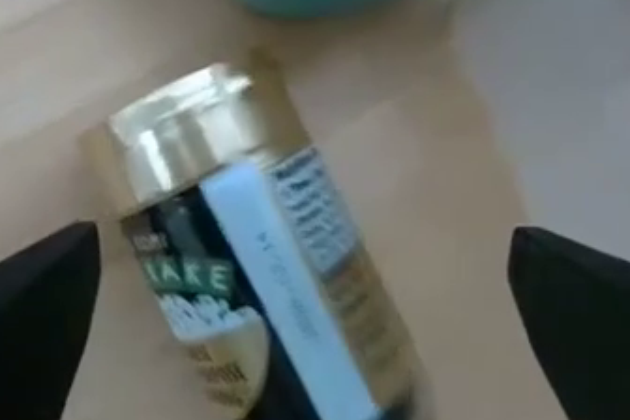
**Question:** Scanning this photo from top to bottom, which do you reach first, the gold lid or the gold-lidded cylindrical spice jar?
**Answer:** The gold lid.

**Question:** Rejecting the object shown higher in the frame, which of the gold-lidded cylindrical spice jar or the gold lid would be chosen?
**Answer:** The gold-lidded cylindrical spice jar.

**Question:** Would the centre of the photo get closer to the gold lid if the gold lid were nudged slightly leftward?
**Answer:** No.

